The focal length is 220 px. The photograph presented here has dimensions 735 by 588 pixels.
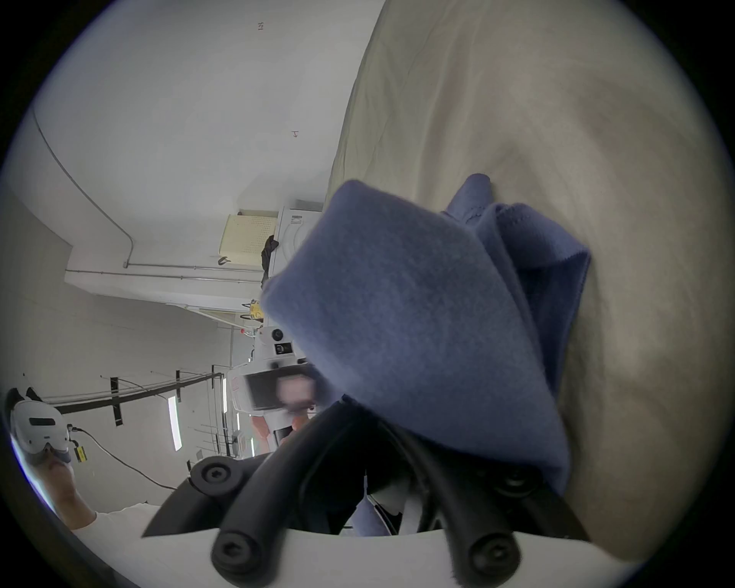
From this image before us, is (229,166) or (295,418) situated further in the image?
(229,166)

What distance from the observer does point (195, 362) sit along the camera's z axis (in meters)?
2.96

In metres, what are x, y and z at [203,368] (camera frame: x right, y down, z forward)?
(-2.905, 1.304, 2.986)

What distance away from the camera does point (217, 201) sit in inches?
56.59

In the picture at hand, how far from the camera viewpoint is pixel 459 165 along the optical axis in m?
0.09

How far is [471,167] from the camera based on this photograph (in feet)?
0.26

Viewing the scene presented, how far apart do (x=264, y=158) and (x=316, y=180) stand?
1.301 ft

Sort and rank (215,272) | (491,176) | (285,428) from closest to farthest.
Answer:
1. (491,176)
2. (285,428)
3. (215,272)

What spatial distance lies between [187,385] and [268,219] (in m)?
3.52

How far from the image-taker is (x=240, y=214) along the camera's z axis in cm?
167.2

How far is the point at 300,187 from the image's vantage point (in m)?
1.43

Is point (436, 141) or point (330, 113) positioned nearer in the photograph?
point (436, 141)

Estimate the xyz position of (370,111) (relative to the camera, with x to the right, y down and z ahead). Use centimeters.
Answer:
(0.4, -28.4, 25.9)

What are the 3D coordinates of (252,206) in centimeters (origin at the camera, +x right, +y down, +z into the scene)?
(-98.7, -74.9, 159.2)

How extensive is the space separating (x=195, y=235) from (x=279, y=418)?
258.5 centimetres

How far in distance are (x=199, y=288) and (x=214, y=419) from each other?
8.434 ft

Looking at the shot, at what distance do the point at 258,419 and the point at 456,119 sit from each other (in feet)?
1.18

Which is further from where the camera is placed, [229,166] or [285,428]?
[229,166]

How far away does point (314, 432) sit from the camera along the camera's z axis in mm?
67

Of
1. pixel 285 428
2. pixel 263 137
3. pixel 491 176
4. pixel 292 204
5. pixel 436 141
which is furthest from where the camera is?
pixel 292 204

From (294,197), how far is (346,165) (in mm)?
1299

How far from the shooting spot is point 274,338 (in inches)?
9.69

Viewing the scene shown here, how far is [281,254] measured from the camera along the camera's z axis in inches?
54.06
